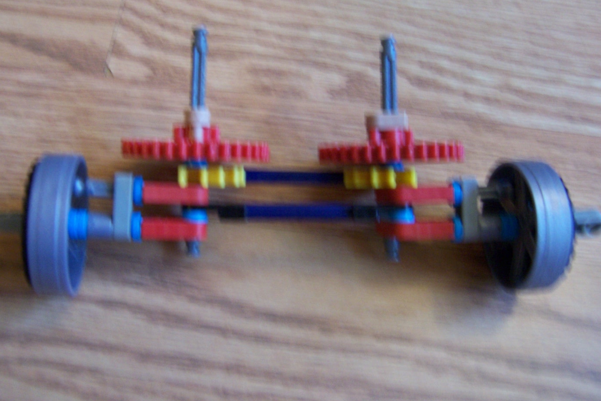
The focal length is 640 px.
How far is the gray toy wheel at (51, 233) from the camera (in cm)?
23.5
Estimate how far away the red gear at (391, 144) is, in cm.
24.9
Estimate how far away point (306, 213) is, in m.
0.234
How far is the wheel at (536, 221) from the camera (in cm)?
25.9
